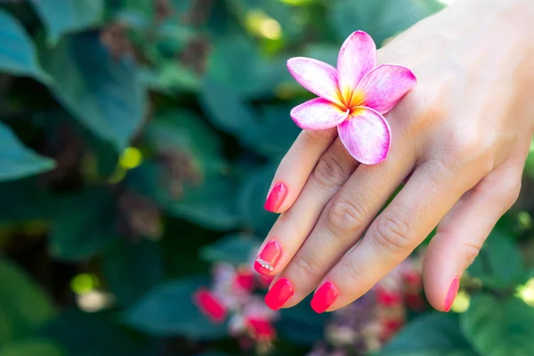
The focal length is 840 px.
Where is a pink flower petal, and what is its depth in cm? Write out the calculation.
Location: (355, 61)
Opposite edges: (343, 97), (365, 33)
Span in the image = √((365 - 343)² + (97 - 33)²) = 68 px
Real span ≈ 2.9 cm
Depth = focal length × real span / span in the image = 840 × 2.9 / 68 = 35.8 cm
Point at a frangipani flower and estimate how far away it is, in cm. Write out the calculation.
Location: (351, 97)
Opposite edges: (311, 58), (387, 152)
Span in the image = √((387 - 311)² + (152 - 58)²) = 121 px
Real span ≈ 5.2 cm
Depth = focal length × real span / span in the image = 840 × 5.2 / 121 = 36.1 cm
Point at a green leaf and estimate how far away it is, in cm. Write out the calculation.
Location: (97, 87)
Opposite edges: (60, 42), (134, 133)
Span in the image = √((134 - 60)² + (133 - 42)²) = 117 px
Real span ≈ 7.6 cm
Depth = focal length × real span / span in the image = 840 × 7.6 / 117 = 54.6 cm
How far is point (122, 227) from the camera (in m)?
0.602
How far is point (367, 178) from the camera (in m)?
0.357
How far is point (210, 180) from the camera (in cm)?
61.1
